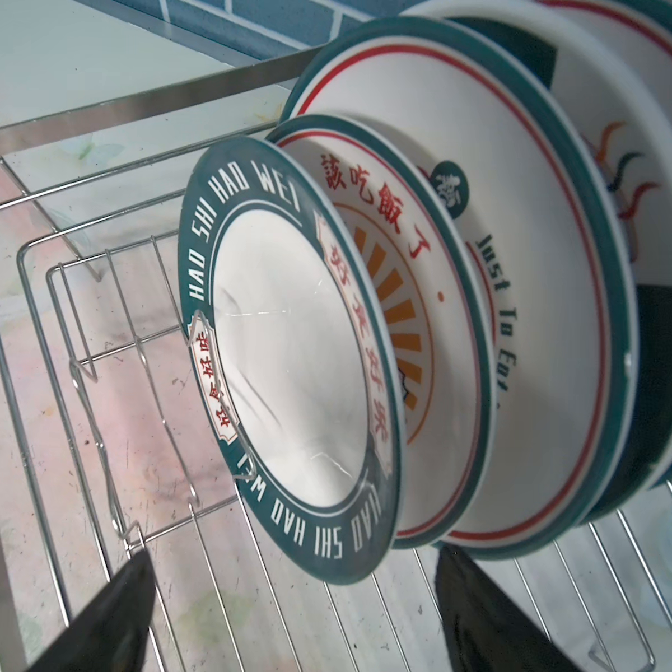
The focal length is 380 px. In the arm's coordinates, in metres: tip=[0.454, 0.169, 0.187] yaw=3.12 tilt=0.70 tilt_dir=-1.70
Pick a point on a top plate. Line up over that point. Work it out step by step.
Top plate: pixel (294, 365)
Going straight down, the gripper lands at: (265, 502)
Error right in the picture ≈ 0.011 m
Error up in the picture ≈ 0.060 m
Picture right, in the arm's axes = (cos(yaw), sin(yaw)) = (cos(3.12), sin(3.12)) = (-1.000, 0.022)
Picture up, in the arm's axes = (-sin(yaw), cos(yaw)) = (-0.022, -1.000)
Move = error right · picture right + error up · picture up = 0.011 · (-1.000, 0.022) + 0.060 · (-0.022, -1.000) = (-0.012, -0.060) m
Target = tip + move = (0.454, 0.169) + (-0.012, -0.060) = (0.442, 0.109) m
Distance to move = √((-0.012)² + (-0.060)²) = 0.061 m
Lined up already (within 0.02 m)? 0.061 ≥ 0.02, so no
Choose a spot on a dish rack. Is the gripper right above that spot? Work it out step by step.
Dish rack: pixel (395, 591)
Going straight down, the gripper lands at: (265, 502)
Error right in the picture ≈ 0.092 m
Error up in the picture ≈ -0.063 m
Picture right, in the arm's axes = (cos(yaw), sin(yaw)) = (cos(3.12), sin(3.12)) = (-1.000, 0.022)
Picture up, in the arm's axes = (-sin(yaw), cos(yaw)) = (-0.022, -1.000)
Move = error right · picture right + error up · picture up = 0.092 · (-1.000, 0.022) + (-0.063) · (-0.022, -1.000) = (-0.091, 0.065) m
Target = tip + move = (0.454, 0.169) + (-0.091, 0.065) = (0.363, 0.234) m
Distance to move = √((-0.091)² + 0.065²) = 0.112 m
Lined up (within 0.02 m)? 0.112 ≥ 0.02, so no
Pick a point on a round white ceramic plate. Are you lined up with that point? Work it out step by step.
Round white ceramic plate: pixel (429, 288)
Going straight down, the gripper lands at: (265, 502)
Error right in the picture ≈ 0.045 m
Error up in the picture ≈ 0.073 m
Picture right, in the arm's axes = (cos(yaw), sin(yaw)) = (cos(3.12), sin(3.12)) = (-1.000, 0.022)
Picture up, in the arm's axes = (-sin(yaw), cos(yaw)) = (-0.022, -1.000)
Move = error right · picture right + error up · picture up = 0.045 · (-1.000, 0.022) + 0.073 · (-0.022, -1.000) = (-0.047, -0.072) m
Target = tip + move = (0.454, 0.169) + (-0.047, -0.072) = (0.407, 0.097) m
Distance to move = √((-0.047)² + (-0.072)²) = 0.086 m
Lined up (within 0.02 m)? 0.086 ≥ 0.02, so no
